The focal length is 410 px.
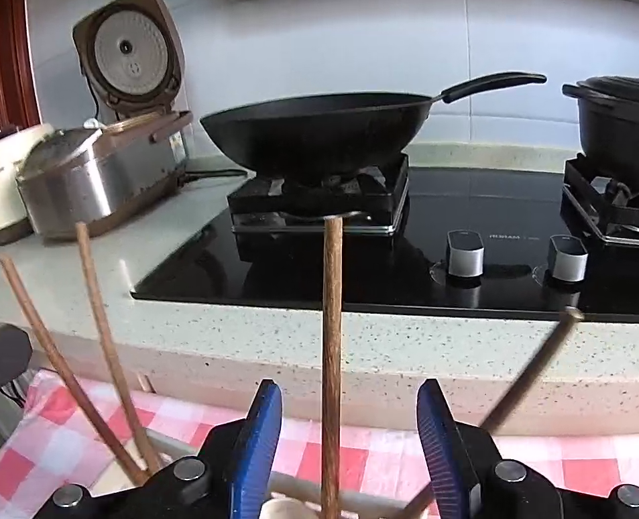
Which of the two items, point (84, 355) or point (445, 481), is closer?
point (445, 481)

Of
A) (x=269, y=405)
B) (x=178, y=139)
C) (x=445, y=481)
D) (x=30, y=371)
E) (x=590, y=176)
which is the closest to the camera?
(x=445, y=481)

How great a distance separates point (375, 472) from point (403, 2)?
0.761 m

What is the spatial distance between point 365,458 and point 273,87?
73.5 centimetres

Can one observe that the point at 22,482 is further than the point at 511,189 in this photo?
No

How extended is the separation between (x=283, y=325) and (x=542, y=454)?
0.832 feet

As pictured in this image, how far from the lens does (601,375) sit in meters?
0.242

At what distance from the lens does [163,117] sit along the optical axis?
2.318ft

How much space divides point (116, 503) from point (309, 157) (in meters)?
0.423

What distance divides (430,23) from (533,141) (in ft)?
0.998

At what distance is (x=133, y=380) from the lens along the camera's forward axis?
0.424 m

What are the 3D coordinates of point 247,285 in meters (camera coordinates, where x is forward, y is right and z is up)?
(0.416, -0.073, -0.026)

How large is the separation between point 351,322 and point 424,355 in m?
0.072

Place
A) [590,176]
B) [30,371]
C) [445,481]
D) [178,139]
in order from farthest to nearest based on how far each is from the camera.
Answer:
[178,139] > [30,371] > [590,176] > [445,481]

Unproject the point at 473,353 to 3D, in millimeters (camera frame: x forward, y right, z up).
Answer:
(289, 114, -69)

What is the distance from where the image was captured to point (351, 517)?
0.500ft

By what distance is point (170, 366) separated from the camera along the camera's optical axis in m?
0.349

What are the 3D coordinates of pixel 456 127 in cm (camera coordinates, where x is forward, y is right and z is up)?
(75.4, 26.3, 26.2)

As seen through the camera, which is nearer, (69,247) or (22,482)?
(22,482)

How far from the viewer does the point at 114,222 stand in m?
0.648

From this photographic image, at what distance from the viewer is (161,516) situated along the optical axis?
61 millimetres

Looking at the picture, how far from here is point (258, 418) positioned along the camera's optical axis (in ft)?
0.322

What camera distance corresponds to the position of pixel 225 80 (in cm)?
82.9
